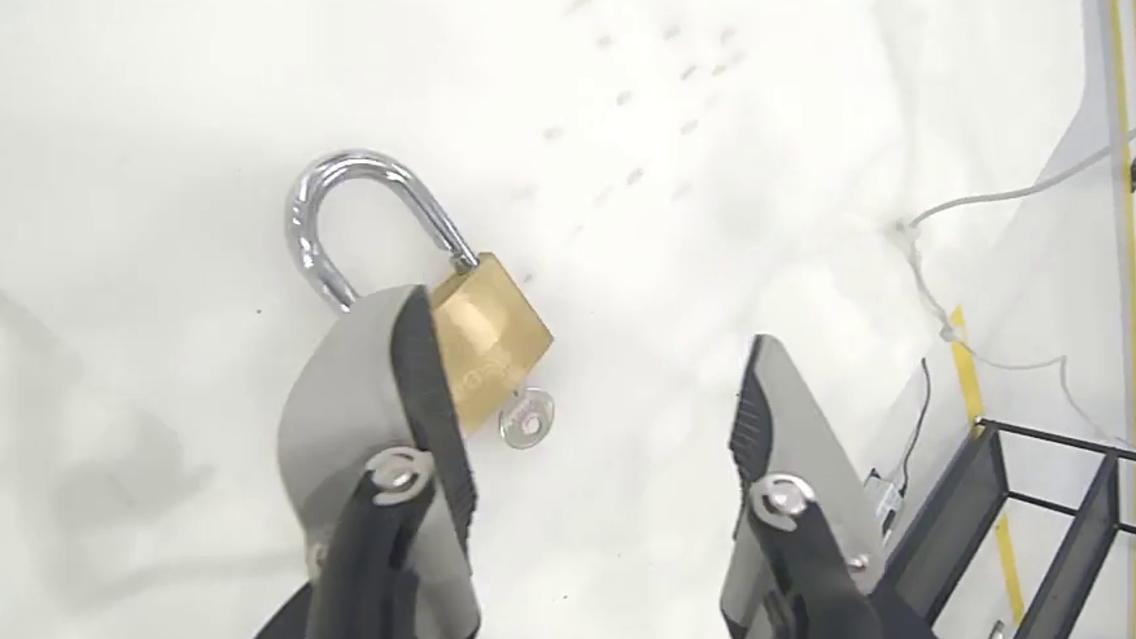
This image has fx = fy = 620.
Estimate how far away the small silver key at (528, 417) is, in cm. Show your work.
Actual size ≈ 2.0 cm
Edges: (507, 445), (548, 393)
Size in pixels = √((548 − 507)² + (445 − 393)²) = 66 px
Depth = focal length × actual size ÷ size in pixels = 620 × 2.0 ÷ 66 = 18.8 cm
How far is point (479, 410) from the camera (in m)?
0.17
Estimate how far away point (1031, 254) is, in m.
2.12
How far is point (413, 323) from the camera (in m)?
0.11
